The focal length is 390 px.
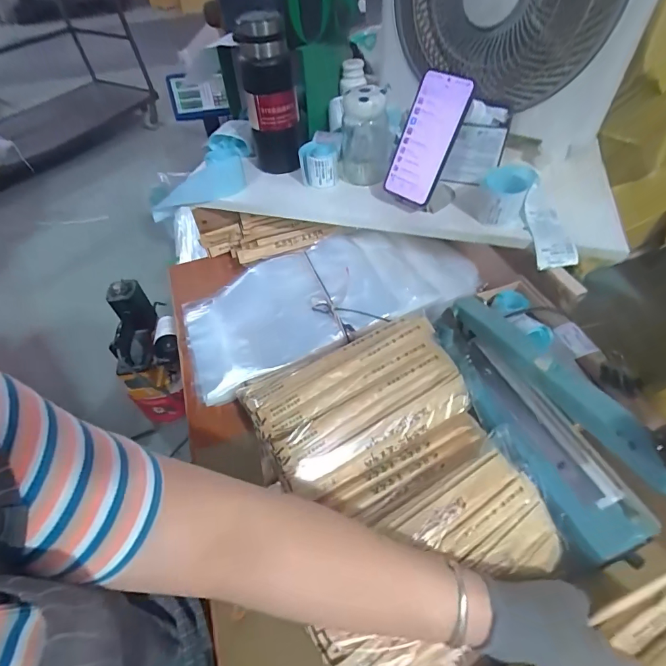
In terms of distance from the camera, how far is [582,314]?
1.363 m

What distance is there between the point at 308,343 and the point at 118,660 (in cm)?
37.6

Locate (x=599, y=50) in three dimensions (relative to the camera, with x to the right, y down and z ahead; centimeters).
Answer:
(35.9, -38.1, 52.5)

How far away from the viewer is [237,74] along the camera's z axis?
0.626 metres

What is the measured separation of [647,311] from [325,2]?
129.3cm

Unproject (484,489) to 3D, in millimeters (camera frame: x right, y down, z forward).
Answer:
(143, 149, 369)

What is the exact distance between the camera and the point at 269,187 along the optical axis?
0.690m

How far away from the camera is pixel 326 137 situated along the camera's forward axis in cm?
67.4

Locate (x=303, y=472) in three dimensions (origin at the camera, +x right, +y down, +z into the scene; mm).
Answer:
(-31, 145, 406)

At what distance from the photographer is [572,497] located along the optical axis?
36.9cm

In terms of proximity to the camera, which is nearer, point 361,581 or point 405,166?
point 361,581

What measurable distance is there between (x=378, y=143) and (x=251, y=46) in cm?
22.6

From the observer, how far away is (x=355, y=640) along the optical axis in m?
0.315

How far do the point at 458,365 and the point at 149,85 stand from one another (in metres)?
2.515

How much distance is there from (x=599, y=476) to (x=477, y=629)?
0.188 meters

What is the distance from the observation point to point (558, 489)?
37.8 cm

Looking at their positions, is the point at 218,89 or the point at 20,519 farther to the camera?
the point at 218,89

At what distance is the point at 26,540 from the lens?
183mm

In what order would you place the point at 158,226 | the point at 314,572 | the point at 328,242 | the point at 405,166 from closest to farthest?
the point at 314,572
the point at 405,166
the point at 328,242
the point at 158,226

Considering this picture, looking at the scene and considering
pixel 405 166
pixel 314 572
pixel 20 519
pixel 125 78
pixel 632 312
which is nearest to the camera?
pixel 20 519

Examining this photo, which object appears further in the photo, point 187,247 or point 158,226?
point 158,226

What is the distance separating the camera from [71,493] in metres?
0.198

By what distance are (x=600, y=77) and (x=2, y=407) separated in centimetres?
76.4
